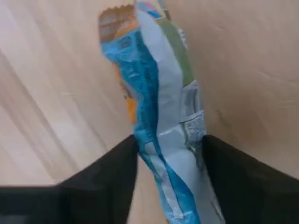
The TCP reaches the blue-and-silver granola bar at (x=166, y=118) after a tool-frame translation of 0 inches to the left, 1 inch up and 1 inch back.
